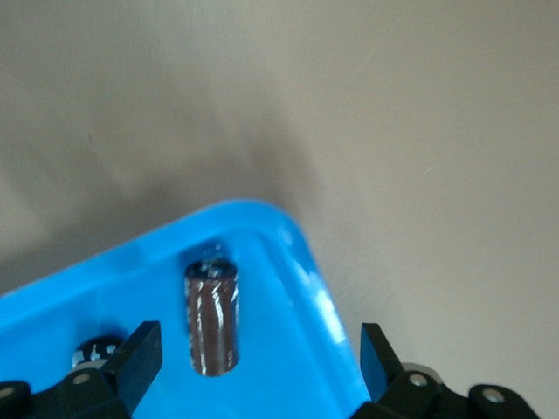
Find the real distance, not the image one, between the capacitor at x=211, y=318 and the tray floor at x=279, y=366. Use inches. 3.3 inches
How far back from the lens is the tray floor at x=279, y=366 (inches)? 8.9 inches
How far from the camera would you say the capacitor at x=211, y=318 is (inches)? 6.7 inches
